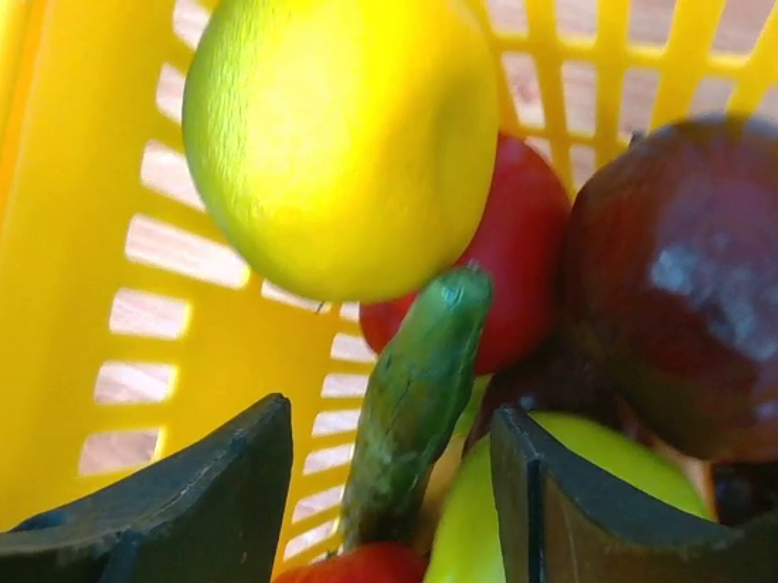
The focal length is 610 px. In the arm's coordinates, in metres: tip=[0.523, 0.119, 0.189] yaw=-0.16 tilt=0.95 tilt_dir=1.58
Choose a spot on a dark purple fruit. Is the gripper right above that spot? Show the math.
Dark purple fruit: at (722, 287)
Spot straight below the gripper: (396, 408)
Gap right in the picture ≈ 0.076 m
Gap up in the picture ≈ 0.026 m
Picture right, in the arm's axes = (cos(yaw), sin(yaw)) = (cos(-0.16), sin(-0.16)) = (0.987, -0.159)
Picture up, in the arm's axes = (-sin(yaw), cos(yaw)) = (0.159, 0.987)
Move = gap right × picture right + gap up × picture up = 0.076 × (0.987, -0.159) + 0.026 × (0.159, 0.987) = (0.079, 0.014) m
New position = tip + move = (0.523, 0.119) + (0.079, 0.014) = (0.602, 0.133) m
Length of the move = √(0.079² + 0.014²) = 0.080 m
Lined up (within 0.02 m)? 0.080 ≥ 0.02, so no
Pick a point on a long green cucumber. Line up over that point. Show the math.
Long green cucumber: at (421, 379)
Spot straight below the gripper: (396, 408)
Gap right in the picture ≈ 0.009 m
Gap up in the picture ≈ 0.008 m
Picture right, in the arm's axes = (cos(yaw), sin(yaw)) = (cos(-0.16), sin(-0.16)) = (0.987, -0.159)
Picture up, in the arm's axes = (-sin(yaw), cos(yaw)) = (0.159, 0.987)
Move = gap right × picture right + gap up × picture up = 0.009 × (0.987, -0.159) + 0.008 × (0.159, 0.987) = (0.010, 0.006) m
New position = tip + move = (0.523, 0.119) + (0.010, 0.006) = (0.533, 0.125) m
Length of the move = √(0.010² + 0.006²) = 0.012 m
Lined up to begin with (within 0.02 m)? 0.012 < 0.02, so yes
